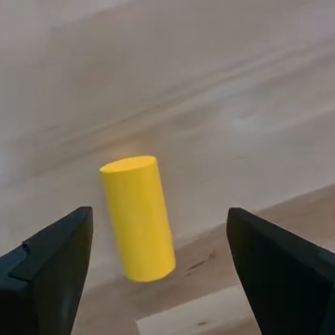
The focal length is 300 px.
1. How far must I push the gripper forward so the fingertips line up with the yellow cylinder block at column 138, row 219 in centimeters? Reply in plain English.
Along where the gripper points, the separation between its tips and the yellow cylinder block at column 138, row 219 is 3.6 centimetres.
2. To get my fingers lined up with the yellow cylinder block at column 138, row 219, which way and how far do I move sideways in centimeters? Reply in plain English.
The horizontal offset in the image from the tool tip to the yellow cylinder block at column 138, row 219 is 1.0 centimetres to the left.
